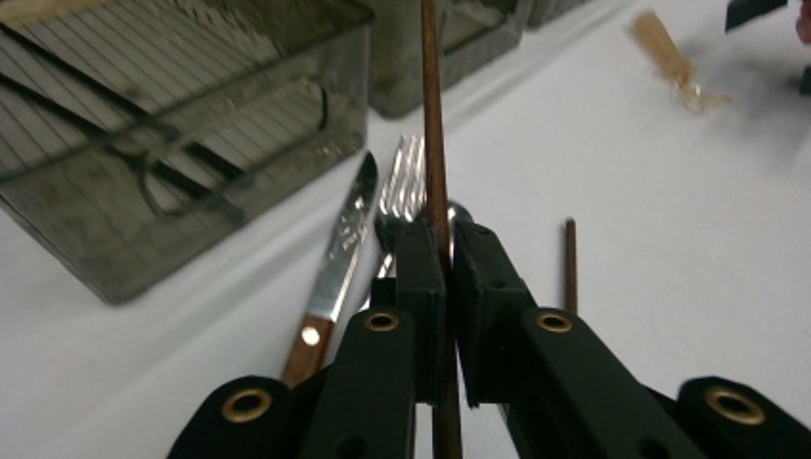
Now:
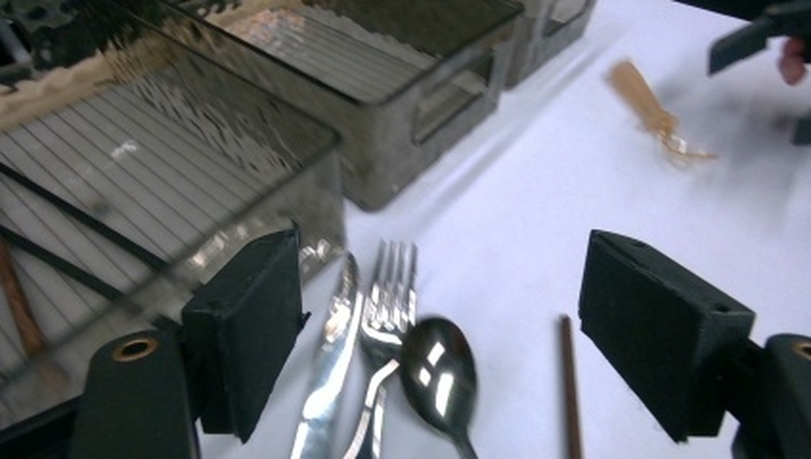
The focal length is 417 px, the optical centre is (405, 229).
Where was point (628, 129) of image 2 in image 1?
[647, 75]
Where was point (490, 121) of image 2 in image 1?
[511, 55]
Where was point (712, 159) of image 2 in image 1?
[725, 102]
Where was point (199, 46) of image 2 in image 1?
out of view
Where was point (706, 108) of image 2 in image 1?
[725, 64]
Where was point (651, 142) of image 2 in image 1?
[667, 87]
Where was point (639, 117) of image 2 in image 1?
[658, 65]
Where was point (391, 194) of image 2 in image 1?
[411, 105]
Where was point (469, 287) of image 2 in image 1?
[481, 190]
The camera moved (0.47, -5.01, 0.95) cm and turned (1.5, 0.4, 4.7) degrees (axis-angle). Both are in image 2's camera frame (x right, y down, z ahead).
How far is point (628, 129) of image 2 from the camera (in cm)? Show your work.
In image 1: (647, 75)
Lens distortion: small
Corrected for the turn = (647, 75) rotated by (-1.5, -0.4, -4.7) degrees = (628, 69)
Parallax in y = 69 - 129 = -60 px
Pixels from centre = 69 - 229 = -160 px
Depth = (focal length × move down - pixels from centre × move ahead) / parallax = (417 × (-5.01) - (-160) × 0.95) / (-60) = (-2089.17 - (-152)) / (-60) = -1937.17 / (-60) = 32.3 cm
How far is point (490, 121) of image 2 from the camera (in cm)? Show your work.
In image 1: (511, 55)
Lens distortion: small
Corrected for the turn = (511, 55) rotated by (-1.5, -0.4, -4.7) degrees = (493, 60)
Parallax in y = 60 - 121 = -61 px
Pixels from centre = 60 - 229 = -169 px
Depth = (focal length × move down - pixels from centre × move ahead) / parallax = (417 × (-5.01) - (-169) × 0.95) / (-61) = (-2089.17 - (-160.55)) / (-61) = -1928.62 / (-61) = 31.6 cm
